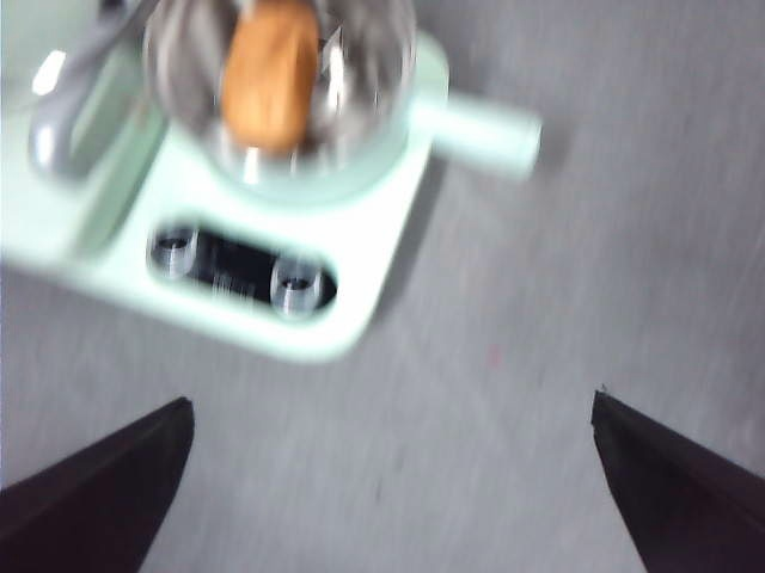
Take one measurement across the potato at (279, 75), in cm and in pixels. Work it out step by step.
Physical size ~ 5.0 cm
Edge pixels: (226, 66), (313, 81)
Size in the image = sqrt((313 - 226)**2 + (81 - 66)**2) = 88 px
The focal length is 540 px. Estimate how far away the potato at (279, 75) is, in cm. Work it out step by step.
Distance = focal length * physical size / size in the image = 540 * 5.0 / 88 = 30.7 cm
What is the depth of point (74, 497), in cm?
8.4
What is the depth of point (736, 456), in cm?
40.2
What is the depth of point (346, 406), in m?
0.408
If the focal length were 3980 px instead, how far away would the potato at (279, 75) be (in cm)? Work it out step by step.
Distance = focal length * physical size / size in the image = 3980 * 5.0 / 88 = 226.1 cm
